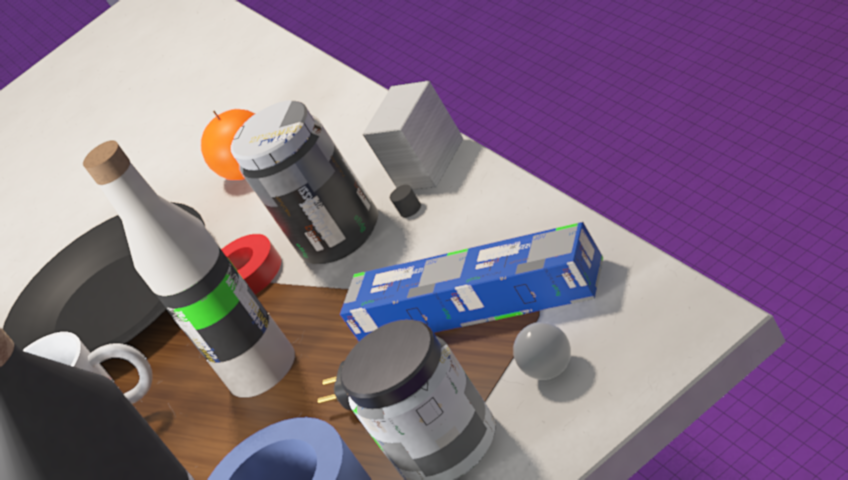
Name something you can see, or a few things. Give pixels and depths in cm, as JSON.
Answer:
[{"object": "box", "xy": [479, 282], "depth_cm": 128.2}]

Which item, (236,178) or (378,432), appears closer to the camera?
(378,432)

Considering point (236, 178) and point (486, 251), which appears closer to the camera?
point (486, 251)

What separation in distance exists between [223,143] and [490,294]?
412mm

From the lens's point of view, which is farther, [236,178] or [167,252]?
[236,178]

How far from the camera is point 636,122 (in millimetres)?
2777

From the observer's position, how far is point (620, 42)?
297.5cm

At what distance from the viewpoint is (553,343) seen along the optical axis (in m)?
1.204

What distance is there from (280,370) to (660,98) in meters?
1.534

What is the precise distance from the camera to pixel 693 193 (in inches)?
101.30

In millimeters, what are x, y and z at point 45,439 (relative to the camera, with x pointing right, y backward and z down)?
(-212, -991, 112)

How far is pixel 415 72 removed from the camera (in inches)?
127.31

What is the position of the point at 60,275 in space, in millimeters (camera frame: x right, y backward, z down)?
(-338, -1645, 33)

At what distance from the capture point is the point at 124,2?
6.906ft

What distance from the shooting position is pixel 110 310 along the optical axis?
1.573m

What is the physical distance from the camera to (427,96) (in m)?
1.475

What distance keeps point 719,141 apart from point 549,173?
0.946ft

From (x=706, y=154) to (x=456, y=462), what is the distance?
152.6 centimetres
